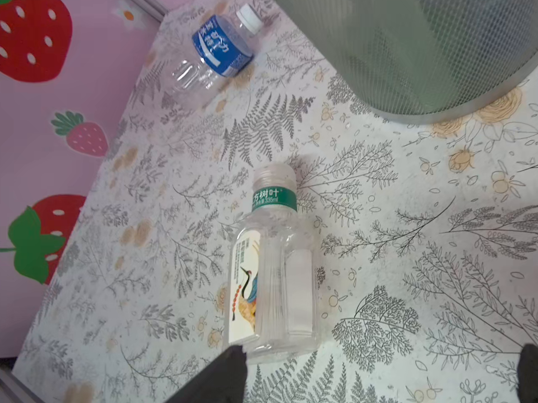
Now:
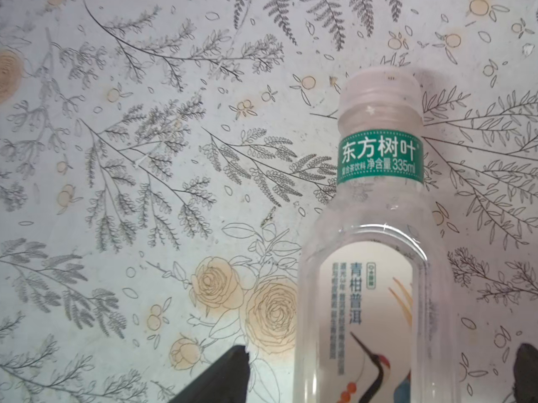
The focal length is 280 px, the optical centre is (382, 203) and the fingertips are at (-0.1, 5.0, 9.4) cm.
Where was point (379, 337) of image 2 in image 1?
[248, 264]
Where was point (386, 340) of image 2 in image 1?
[250, 264]
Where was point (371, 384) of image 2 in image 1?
[245, 282]
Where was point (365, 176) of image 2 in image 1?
[255, 209]
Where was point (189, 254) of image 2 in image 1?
[214, 285]
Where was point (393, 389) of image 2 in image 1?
[252, 282]
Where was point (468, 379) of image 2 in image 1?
[338, 303]
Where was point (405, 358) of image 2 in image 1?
[256, 269]
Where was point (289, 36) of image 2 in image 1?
[250, 165]
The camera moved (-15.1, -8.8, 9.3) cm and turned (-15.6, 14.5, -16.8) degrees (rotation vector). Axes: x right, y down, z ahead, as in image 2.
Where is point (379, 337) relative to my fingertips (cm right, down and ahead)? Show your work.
In image 1: (248, 264)
Lens distortion: small
With the camera's turn undone = (248, 264) rotated by (15.6, -14.5, 16.8) degrees = (145, 131)
Parallax in x = 145 - 379 = -234 px
Pixels from centre = 145 - 382 = -237 px
Depth = (focal length * move right - pixels from centre * move ahead) / parallax = (280 * (-15.1) - (-237) * 9.3) / (-234) = (-4228 - (-2204.1)) / (-234) = -2023.9 / (-234) = 8.6 cm
Right of the camera ~ -0.1 cm
Down from the camera ~ 3.9 cm
Offset = (right, down, depth) - fingertips = (-0.1, 3.9, 8.6) - (-0.1, 5.0, 9.4) = (0.0, -1.1, -0.8) cm
Between the fingers? maybe
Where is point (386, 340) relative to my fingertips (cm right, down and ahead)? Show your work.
In image 1: (250, 264)
Lens distortion: small
With the camera's turn undone = (250, 264) rotated by (15.6, -14.5, 16.8) degrees = (148, 132)
Parallax in x = 148 - 386 = -238 px
Pixels from centre = 148 - 382 = -234 px
Depth = (focal length * move right - pixels from centre * move ahead) / parallax = (280 * (-15.1) - (-234) * 9.3) / (-238) = (-4228 - (-2176.2)) / (-238) = -2051.8 / (-238) = 8.6 cm
Right of the camera ~ 0.1 cm
Down from the camera ~ 4.0 cm
Offset = (right, down, depth) - fingertips = (0.1, 4.0, 8.6) - (-0.1, 5.0, 9.4) = (0.2, -1.0, -0.8) cm
Between the fingers? maybe
